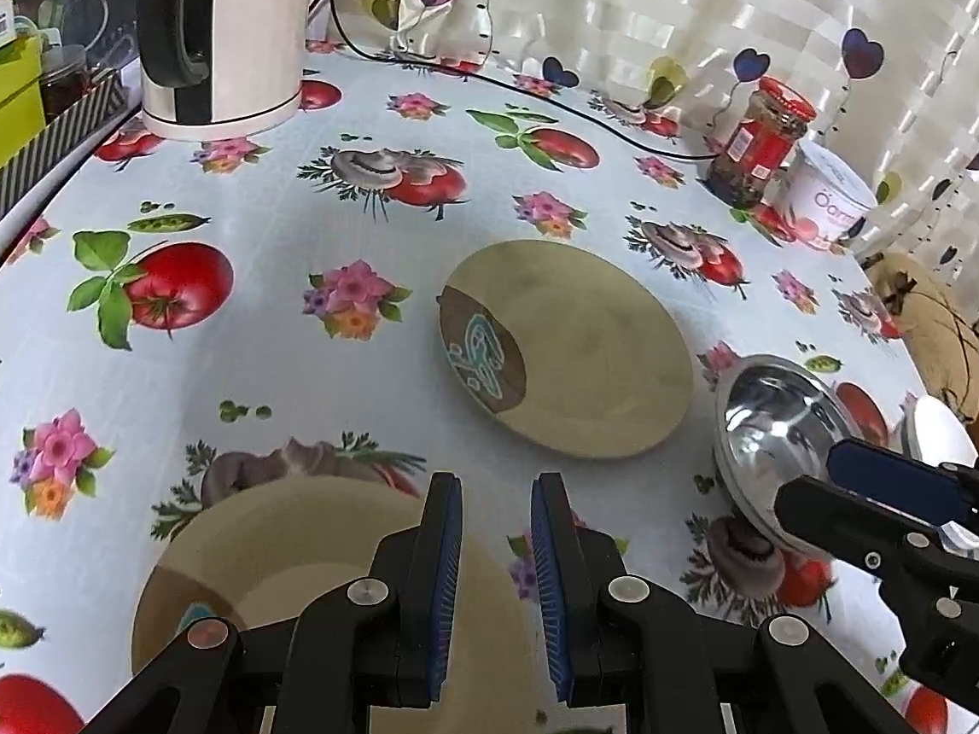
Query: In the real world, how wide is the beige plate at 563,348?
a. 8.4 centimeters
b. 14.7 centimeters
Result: b. 14.7 centimeters
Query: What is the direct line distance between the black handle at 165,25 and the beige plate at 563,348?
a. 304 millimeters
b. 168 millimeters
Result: a. 304 millimeters
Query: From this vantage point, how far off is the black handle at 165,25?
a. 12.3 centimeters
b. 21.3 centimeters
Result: b. 21.3 centimeters
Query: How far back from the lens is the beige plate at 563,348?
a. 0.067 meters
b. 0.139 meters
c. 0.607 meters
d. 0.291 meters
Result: d. 0.291 meters
